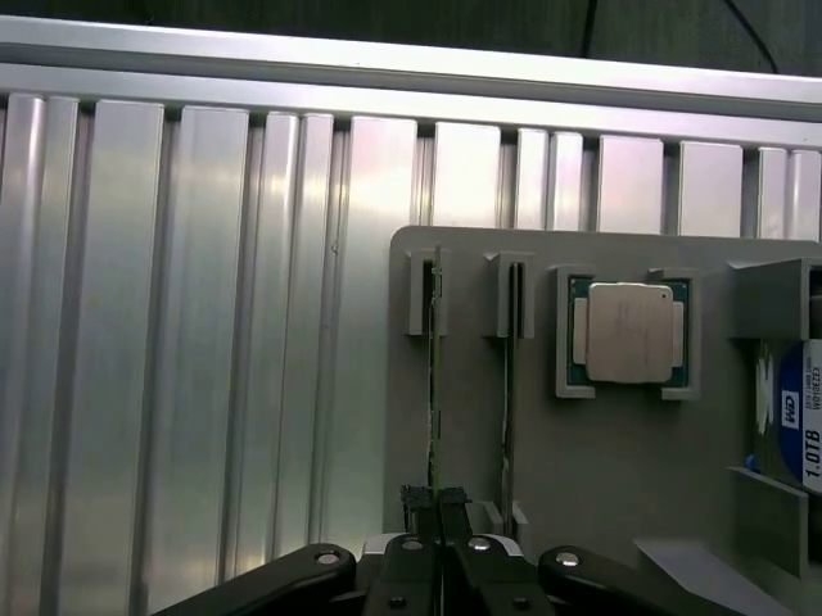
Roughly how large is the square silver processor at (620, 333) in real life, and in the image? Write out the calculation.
Real size ≈ 4.4 cm
Opposite edges: (574, 333), (674, 333)
Size in pixels = 674 - 574 = 100 px
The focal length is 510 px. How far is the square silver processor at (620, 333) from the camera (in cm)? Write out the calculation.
Depth = focal length * real size / size in pixels = 510 * 4.4 / 100 = 22.4 cm
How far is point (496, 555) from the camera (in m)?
0.104
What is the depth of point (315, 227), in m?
0.237
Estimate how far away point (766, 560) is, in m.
0.210
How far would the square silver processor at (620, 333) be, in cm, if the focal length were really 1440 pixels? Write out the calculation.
Depth = focal length * real size / size in pixels = 1440 * 4.4 / 100 = 63.4 cm
